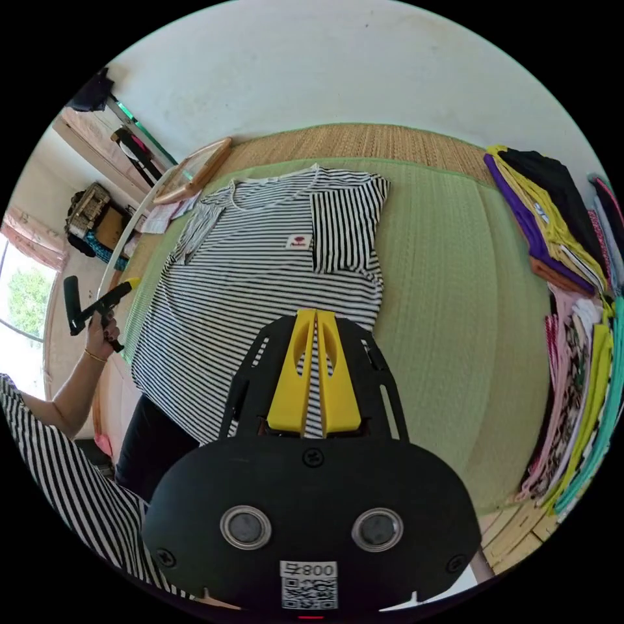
- What distance separates the spot at pixel (268, 243) from the camera?
(A) 1.104 m
(B) 0.393 m
(C) 0.659 m
- B
- The spot at pixel (231, 294) is how far from the spot at pixel (254, 162)?
(A) 0.264 m
(B) 0.551 m
- B
- Camera-to-spot at pixel (254, 162) range?
(A) 0.350 m
(B) 0.525 m
- B
